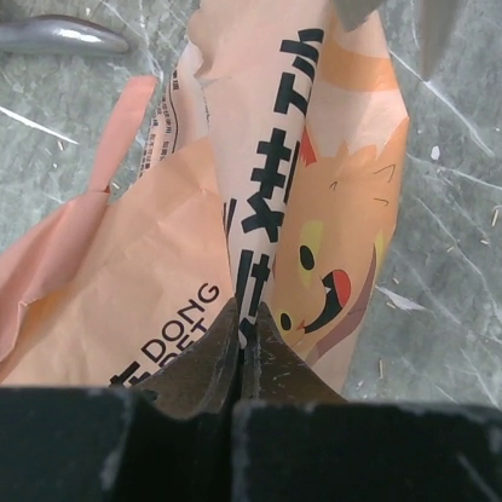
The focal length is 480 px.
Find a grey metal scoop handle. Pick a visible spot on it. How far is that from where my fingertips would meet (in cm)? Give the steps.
Where the fingertips would meet: at (250, 312), depth ≈ 14.9 cm
Grey metal scoop handle: at (46, 34), depth ≈ 24.7 cm
Forward = object depth - fingertip depth = 24.7 - 14.9 = 9.8 cm
Right of the fingertips ≈ -11.1 cm
Down from the fingertips ≈ -13.4 cm
Total distance = √(forward² + right² + down²) = √(9.8² + (-11.1)² + (-13.4)²) = 20.0 cm
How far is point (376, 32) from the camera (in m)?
0.179
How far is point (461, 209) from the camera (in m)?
0.269
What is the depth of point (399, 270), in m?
0.268
